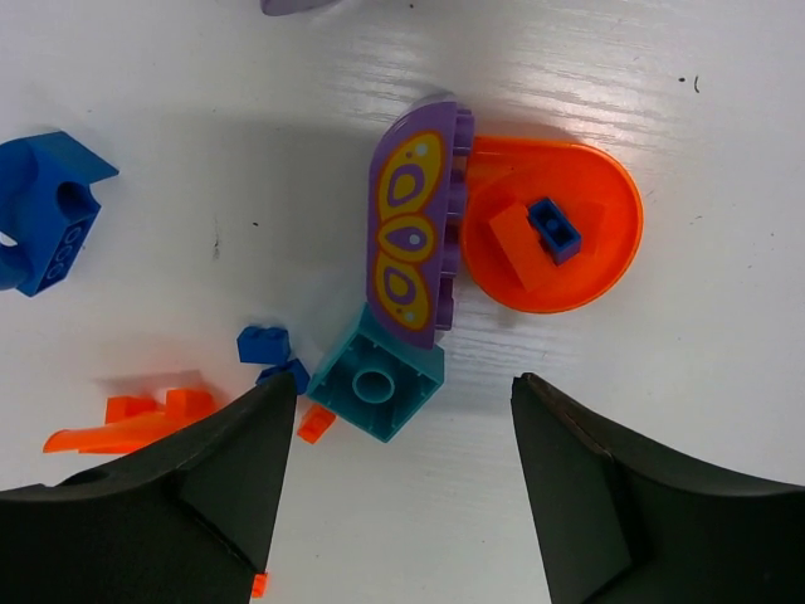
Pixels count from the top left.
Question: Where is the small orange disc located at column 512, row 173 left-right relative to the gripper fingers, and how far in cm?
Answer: 2.9 to the right

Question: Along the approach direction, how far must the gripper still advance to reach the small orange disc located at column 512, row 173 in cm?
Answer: 2.9

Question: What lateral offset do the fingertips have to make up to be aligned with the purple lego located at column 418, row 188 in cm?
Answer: 0.4 to the right

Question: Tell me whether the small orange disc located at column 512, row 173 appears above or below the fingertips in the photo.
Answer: above

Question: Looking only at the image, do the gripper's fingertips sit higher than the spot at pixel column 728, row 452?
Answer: yes

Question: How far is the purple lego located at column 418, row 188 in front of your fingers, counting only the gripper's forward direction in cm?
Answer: 1.5

